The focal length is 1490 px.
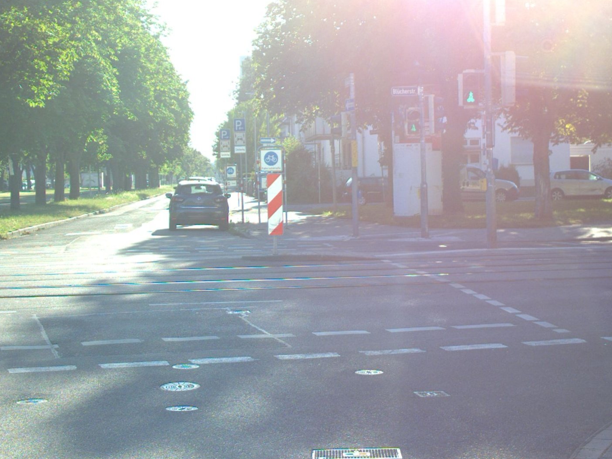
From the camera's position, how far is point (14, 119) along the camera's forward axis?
67.0 m

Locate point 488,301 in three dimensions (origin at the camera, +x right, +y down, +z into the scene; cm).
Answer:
(199, 78, 1627)

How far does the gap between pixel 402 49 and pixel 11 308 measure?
22.4m

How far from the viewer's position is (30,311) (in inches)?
623

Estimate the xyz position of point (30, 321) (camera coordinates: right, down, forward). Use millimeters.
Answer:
(-2781, 928, 15009)

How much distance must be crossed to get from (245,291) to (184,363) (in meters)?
5.99

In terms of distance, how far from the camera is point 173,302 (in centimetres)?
1660

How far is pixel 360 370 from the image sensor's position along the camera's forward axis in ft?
37.2

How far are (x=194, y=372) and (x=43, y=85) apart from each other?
145 ft

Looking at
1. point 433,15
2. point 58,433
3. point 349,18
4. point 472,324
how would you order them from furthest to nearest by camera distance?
point 349,18, point 433,15, point 472,324, point 58,433

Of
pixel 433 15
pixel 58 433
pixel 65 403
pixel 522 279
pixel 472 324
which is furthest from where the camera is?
pixel 433 15

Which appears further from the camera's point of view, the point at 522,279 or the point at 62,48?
the point at 62,48

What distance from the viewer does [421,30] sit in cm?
3680

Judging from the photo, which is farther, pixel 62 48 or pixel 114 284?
pixel 62 48

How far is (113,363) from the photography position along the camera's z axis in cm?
1194

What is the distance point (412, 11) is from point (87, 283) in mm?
19560

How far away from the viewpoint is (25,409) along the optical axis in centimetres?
981

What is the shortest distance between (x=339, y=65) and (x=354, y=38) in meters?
0.99

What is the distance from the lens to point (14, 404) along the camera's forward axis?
10023 millimetres

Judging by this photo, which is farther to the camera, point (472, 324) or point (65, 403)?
point (472, 324)

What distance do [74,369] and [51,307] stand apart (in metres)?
4.76

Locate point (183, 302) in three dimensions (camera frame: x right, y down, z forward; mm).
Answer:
(-1365, 806, 16570)

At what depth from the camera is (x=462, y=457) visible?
8.18 m
